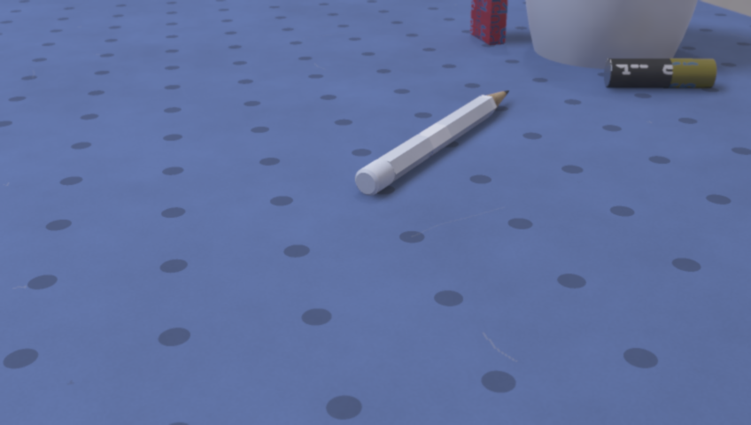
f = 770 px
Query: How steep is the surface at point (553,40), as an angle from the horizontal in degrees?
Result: roughly 76°
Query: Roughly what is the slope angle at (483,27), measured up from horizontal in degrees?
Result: roughly 90°
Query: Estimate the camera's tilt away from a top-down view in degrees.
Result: roughly 64°
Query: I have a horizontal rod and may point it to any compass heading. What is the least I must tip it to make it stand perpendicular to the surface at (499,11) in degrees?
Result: roughly 0°
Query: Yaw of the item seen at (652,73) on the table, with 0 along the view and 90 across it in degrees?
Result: roughly 87°
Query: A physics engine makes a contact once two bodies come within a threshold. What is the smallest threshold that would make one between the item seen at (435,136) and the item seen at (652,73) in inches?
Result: roughly 2.1 inches
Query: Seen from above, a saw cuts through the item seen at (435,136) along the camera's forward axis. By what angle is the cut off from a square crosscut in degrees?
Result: roughly 58°
